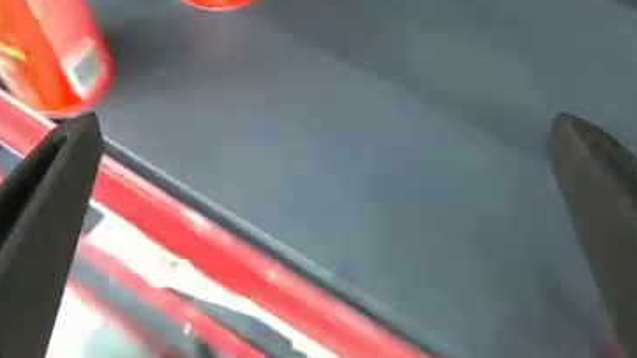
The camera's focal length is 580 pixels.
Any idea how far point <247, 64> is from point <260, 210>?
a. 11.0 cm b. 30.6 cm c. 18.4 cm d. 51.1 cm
a
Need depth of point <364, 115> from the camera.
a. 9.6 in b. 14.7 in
b
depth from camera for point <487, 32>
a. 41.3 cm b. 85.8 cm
a
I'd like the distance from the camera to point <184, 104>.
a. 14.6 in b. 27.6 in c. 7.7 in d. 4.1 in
a
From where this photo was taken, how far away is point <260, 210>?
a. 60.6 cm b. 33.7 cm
b
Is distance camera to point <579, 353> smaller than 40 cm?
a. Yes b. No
a
